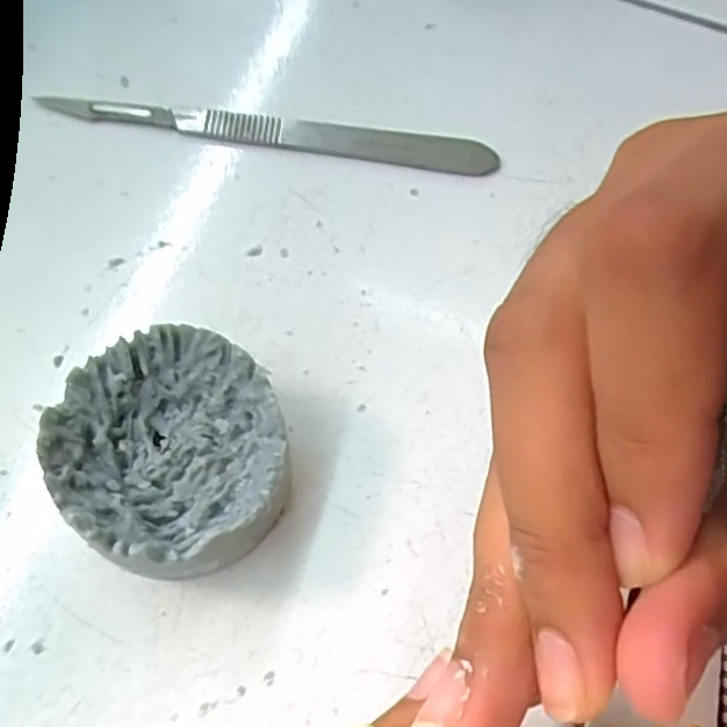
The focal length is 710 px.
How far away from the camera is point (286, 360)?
18.8cm

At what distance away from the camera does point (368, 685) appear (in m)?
0.157

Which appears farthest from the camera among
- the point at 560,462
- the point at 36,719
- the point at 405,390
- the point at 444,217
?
the point at 444,217

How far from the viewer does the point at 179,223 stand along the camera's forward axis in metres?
0.202

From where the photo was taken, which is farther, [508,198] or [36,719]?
[508,198]

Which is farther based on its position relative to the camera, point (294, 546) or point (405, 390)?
point (405, 390)

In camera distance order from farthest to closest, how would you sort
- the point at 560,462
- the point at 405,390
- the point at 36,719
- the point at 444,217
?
the point at 444,217
the point at 405,390
the point at 36,719
the point at 560,462

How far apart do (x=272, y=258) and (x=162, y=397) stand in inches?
2.23

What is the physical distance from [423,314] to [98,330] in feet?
0.287

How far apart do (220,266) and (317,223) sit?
0.032m

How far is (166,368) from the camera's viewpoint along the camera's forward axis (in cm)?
16.3

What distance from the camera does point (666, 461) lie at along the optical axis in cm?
8.3

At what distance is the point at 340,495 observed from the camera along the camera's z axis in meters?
0.176

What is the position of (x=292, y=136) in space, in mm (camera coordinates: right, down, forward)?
(-22, -70, 217)

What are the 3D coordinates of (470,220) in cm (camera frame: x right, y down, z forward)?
(3.3, -4.3, 21.4)

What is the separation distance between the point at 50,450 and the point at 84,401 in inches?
0.55

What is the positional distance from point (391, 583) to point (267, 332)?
0.072 m

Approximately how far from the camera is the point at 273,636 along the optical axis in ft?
0.523

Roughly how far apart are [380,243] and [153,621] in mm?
117

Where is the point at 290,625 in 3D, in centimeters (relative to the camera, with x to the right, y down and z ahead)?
(-1.7, 6.0, 16.1)

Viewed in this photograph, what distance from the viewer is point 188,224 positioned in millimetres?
201

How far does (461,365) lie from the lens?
194 millimetres
